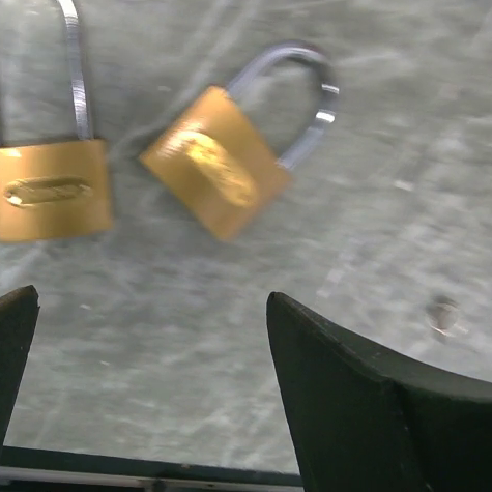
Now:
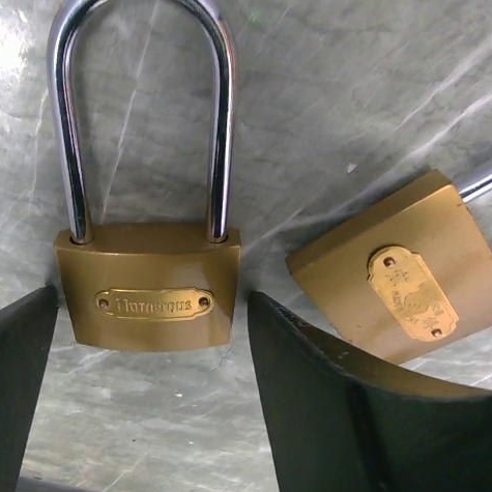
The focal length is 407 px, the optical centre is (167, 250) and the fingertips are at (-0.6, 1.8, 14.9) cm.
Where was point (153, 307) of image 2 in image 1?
[49, 193]
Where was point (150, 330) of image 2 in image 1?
[50, 215]
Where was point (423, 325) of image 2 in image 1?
[232, 192]
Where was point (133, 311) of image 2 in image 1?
[34, 197]
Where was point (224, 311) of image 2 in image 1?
[101, 195]
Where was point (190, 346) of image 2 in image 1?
[82, 229]
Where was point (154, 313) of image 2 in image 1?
[51, 198]
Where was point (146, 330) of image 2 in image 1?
[46, 215]
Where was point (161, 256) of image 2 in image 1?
[50, 148]
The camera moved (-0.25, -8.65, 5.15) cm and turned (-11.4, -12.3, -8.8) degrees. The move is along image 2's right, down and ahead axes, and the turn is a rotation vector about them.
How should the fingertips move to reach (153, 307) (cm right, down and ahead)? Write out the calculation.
Same point in image 1: (49, 193)
Lens distortion: small
Corrected for the turn = (49, 193) rotated by (11.4, 12.3, 8.8) degrees = (152, 99)
Disparity in y = 99 - 307 = -208 px
Pixels from centre = 99 - 250 = -151 px
Depth = (focal length * move down - pixels from centre * move ahead) / disparity = (407 * (-8.65) - (-151) * 5.15) / (-208) = (-3520.55 - (-777.65)) / (-208) = -2742.9 / (-208) = 13.2 cm
Right of the camera = (x - centre x) * depth / focal length = (153 - 167) * 13.2 / 407 = -0.5 cm
Down from the camera = (y - centre y) * depth / focal length = (307 - 250) * 13.2 / 407 = 1.8 cm
Offset = (right, down, depth) - fingertips = (-0.5, 1.8, 13.2) - (-0.6, 1.8, 14.9) = (0.1, 0.0, -1.7) cm
Between the fingers? maybe
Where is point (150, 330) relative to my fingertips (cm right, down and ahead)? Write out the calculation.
Same point in image 1: (50, 215)
Lens distortion: small
Corrected for the turn = (50, 215) rotated by (11.4, 12.3, 8.8) degrees = (150, 123)
Disparity in y = 123 - 330 = -207 px
Pixels from centre = 123 - 250 = -127 px
Depth = (focal length * move down - pixels from centre * move ahead) / disparity = (407 * (-8.65) - (-127) * 5.15) / (-207) = (-3520.55 - (-654.05)) / (-207) = -2866.5 / (-207) = 13.8 cm
Right of the camera = (x - centre x) * depth / focal length = (150 - 167) * 13.8 / 407 = -0.6 cm
Down from the camera = (y - centre y) * depth / focal length = (330 - 250) * 13.8 / 407 = 2.7 cm
Offset = (right, down, depth) - fingertips = (-0.6, 2.7, 13.8) - (-0.6, 1.8, 14.9) = (0.0, 0.9, -1.1) cm
Between the fingers? yes
